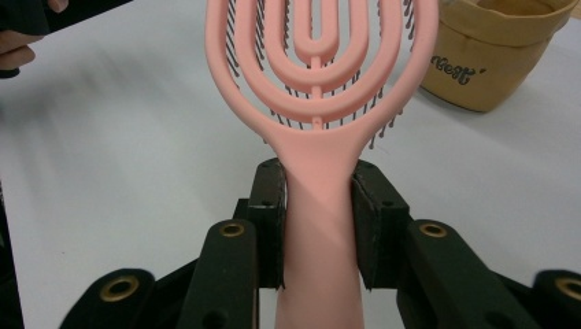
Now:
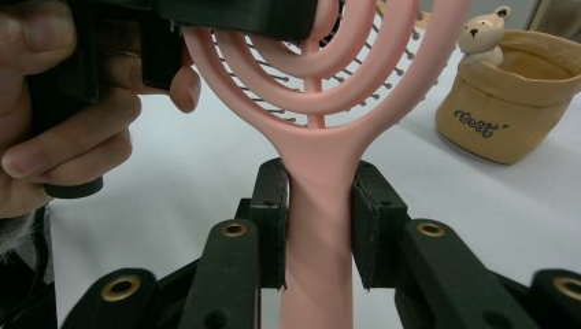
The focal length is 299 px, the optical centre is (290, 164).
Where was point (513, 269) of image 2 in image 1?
[485, 217]
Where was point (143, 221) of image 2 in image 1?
[105, 192]
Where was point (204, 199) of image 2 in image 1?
[170, 165]
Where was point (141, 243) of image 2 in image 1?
[105, 215]
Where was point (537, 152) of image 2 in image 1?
[514, 98]
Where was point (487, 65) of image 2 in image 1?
[465, 2]
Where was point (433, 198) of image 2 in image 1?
[408, 150]
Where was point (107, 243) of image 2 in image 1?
[68, 218]
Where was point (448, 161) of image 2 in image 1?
[424, 111]
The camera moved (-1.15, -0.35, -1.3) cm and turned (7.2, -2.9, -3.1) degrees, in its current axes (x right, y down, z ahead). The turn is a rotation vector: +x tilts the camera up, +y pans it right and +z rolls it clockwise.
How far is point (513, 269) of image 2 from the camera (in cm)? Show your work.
In image 1: (485, 217)
Lens distortion: small
With the camera's turn undone = (485, 217) rotated by (-7.2, 2.9, 3.1) degrees = (510, 271)
Parallax in x = 510 - 513 = -3 px, too small to triangulate
Estimated depth ≈ 18.2 cm
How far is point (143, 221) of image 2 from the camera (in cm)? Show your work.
In image 1: (105, 192)
Lens distortion: small
With the camera's turn undone = (105, 192) rotated by (-7.2, 2.9, 3.1) degrees = (120, 220)
Parallax in x = 120 - 143 = -23 px
Pixels from centre = 120 - 290 = -170 px
Depth = (focal length · move right - pixels from centre · move ahead) / parallax = (299 · (-1.15) - (-170) · (-1.3)) / (-23) = (-343.85 - 221) / (-23) = -564.85 / (-23) = 24.6 cm
